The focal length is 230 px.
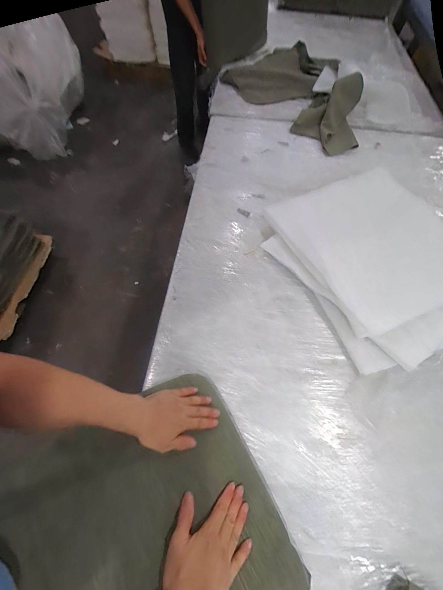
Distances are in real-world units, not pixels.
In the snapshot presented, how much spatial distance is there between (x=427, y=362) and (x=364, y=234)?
15.08 inches

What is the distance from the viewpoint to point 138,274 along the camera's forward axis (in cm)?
154.8

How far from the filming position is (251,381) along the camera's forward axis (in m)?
0.607

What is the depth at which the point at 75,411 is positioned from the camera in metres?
0.365

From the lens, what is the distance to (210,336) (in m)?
0.663

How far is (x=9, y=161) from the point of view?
1.842 meters

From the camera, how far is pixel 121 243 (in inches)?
67.96

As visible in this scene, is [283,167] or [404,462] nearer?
[404,462]

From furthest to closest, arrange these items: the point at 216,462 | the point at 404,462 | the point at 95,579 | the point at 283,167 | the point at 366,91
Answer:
the point at 366,91, the point at 283,167, the point at 404,462, the point at 216,462, the point at 95,579

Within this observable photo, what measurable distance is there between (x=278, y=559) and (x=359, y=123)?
4.839ft

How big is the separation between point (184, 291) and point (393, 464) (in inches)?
26.63

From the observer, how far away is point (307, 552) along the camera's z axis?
0.468 meters

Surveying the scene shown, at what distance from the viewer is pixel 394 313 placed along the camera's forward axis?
2.011 ft

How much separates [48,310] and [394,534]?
5.576ft

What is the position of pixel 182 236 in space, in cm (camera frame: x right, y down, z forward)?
(-13.6, -20.4, 80.9)

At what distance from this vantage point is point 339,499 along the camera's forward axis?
0.503 m

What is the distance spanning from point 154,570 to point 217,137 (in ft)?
4.148

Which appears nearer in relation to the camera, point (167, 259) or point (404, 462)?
point (404, 462)

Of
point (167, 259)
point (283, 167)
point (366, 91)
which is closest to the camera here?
point (283, 167)

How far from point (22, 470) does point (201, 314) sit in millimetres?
473

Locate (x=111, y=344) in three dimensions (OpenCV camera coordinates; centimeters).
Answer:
(-72.2, 32.4, 151.9)

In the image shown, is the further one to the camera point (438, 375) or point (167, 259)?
point (167, 259)

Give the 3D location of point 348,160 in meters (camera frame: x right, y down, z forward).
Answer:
(0.519, -0.550, 0.947)
